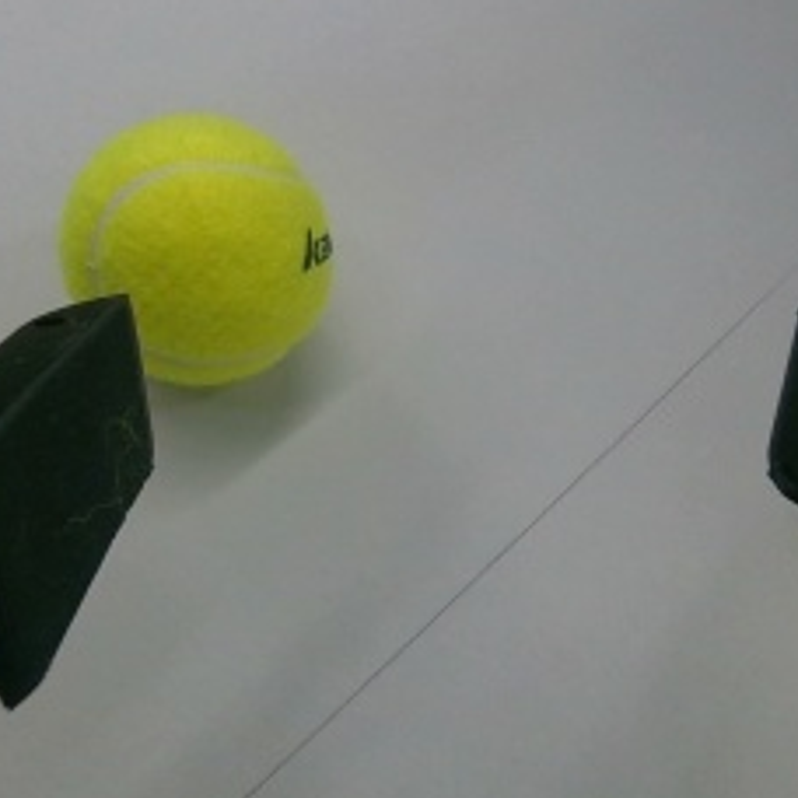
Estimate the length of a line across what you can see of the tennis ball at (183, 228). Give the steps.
Real size ≈ 6.2 cm
Endpoints: (101, 147), (297, 342)
Apparent size = √((297 - 101)² + (342 - 147)²) = 276 px
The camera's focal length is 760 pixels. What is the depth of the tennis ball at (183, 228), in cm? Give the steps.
Depth = focal length · real size / apparent size = 760 · 6.2 / 276 = 17.1 cm
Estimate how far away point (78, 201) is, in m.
0.170
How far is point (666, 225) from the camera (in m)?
0.274
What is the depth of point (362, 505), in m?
0.200
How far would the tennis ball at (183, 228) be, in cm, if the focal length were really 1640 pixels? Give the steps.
Depth = focal length · real size / apparent size = 1640 · 6.2 / 276 = 36.8 cm
